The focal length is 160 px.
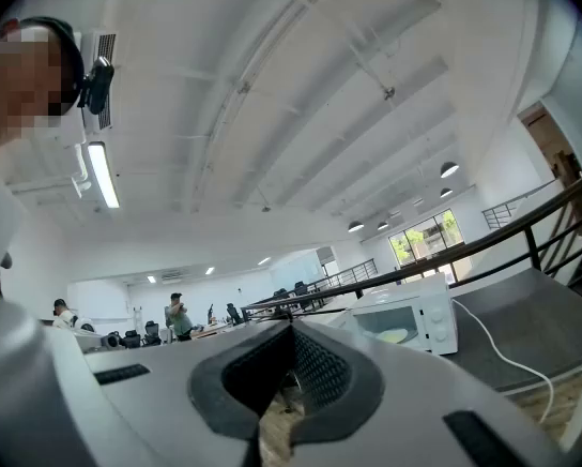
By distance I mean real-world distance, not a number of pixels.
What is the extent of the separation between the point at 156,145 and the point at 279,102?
2.07 meters

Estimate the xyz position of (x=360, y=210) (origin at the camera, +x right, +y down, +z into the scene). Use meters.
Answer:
(3.012, -1.032, 6.738)

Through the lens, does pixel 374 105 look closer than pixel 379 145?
Yes

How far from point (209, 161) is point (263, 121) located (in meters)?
1.16

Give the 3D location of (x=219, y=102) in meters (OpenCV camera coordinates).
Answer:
(-0.965, -1.797, 1.790)

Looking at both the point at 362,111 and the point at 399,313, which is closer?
the point at 399,313

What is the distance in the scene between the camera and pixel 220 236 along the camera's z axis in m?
4.06

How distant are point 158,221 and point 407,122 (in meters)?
6.58

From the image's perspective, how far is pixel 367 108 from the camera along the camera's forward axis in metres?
2.76

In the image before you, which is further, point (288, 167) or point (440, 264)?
point (288, 167)

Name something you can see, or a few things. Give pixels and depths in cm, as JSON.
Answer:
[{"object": "plate", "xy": [392, 335], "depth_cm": 61.4}, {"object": "microwave", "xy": [410, 322], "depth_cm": 64.6}]

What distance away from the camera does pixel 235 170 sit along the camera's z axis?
11.123 feet

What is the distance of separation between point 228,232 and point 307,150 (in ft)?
9.45

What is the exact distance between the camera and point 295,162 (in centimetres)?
385.1

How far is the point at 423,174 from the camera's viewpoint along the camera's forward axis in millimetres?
4940

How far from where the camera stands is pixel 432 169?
4.74m

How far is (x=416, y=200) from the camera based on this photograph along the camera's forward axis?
5.64m

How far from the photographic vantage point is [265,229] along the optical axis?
4.82 meters
